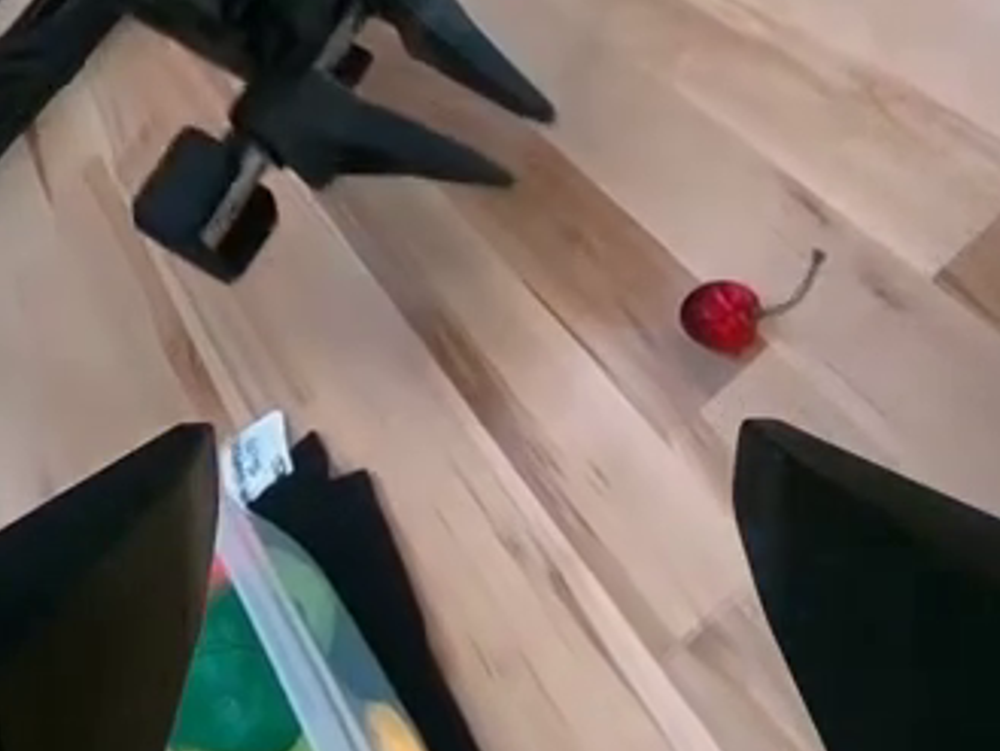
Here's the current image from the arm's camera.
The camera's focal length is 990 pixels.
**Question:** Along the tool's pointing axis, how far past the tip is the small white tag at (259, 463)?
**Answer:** 24.6 cm

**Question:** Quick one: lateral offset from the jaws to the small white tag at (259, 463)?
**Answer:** 6.6 cm left

